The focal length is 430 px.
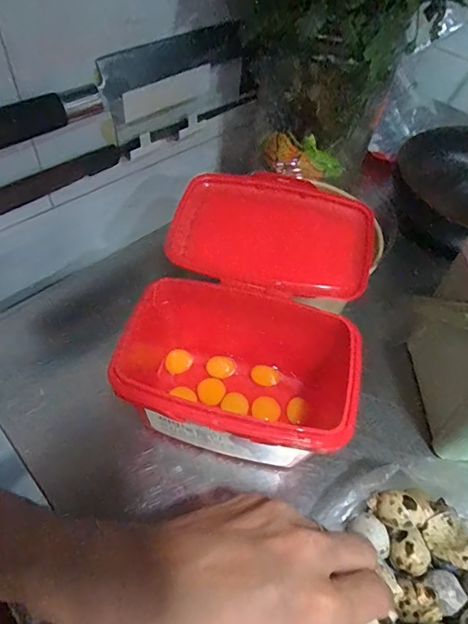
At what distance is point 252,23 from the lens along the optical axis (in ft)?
1.370

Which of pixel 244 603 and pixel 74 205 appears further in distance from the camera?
pixel 74 205

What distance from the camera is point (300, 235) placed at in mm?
368

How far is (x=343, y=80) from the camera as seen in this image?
40.3 cm

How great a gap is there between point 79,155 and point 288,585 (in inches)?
14.46

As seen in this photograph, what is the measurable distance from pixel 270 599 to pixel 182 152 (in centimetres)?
41.9

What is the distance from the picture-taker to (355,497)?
0.942 feet

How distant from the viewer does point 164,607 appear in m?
0.192

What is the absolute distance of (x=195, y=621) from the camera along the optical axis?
0.187 metres

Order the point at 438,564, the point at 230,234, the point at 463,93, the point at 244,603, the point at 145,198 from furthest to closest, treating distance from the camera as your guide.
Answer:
the point at 463,93 → the point at 145,198 → the point at 230,234 → the point at 438,564 → the point at 244,603

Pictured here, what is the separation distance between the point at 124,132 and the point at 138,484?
0.307 metres

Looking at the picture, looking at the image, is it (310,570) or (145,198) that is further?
(145,198)

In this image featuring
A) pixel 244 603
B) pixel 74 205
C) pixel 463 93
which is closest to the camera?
pixel 244 603

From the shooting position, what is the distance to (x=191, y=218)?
36.6 centimetres

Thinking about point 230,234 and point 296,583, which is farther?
point 230,234

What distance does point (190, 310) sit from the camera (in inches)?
13.55

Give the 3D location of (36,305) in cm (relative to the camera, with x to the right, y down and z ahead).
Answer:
(-22.1, -0.7, 46.3)

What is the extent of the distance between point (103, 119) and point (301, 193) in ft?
0.603

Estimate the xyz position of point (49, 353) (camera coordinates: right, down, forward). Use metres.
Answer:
(-0.220, 0.049, 0.494)

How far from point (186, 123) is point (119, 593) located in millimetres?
402

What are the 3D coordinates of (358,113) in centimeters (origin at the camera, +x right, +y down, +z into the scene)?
(11.8, -19.0, 43.3)

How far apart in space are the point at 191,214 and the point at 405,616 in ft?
1.052

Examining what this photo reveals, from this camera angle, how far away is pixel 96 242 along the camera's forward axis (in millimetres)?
484
